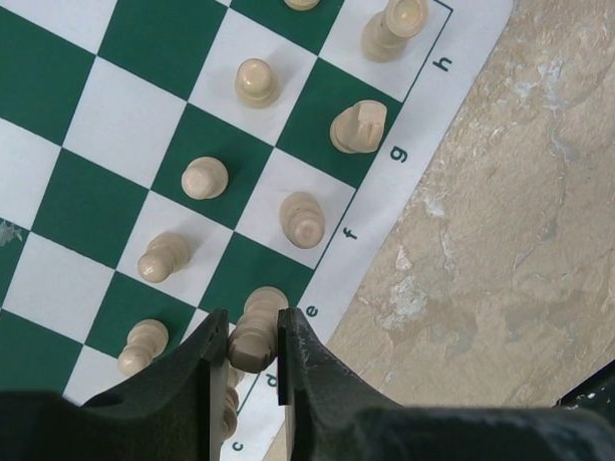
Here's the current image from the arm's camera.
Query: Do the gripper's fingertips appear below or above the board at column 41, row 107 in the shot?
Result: below
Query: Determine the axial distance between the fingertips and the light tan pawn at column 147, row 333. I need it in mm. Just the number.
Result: 10
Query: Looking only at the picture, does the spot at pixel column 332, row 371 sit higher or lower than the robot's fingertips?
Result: lower
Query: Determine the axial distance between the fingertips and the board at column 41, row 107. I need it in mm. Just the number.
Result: 66
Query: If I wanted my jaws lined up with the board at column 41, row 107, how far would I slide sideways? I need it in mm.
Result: 84 left
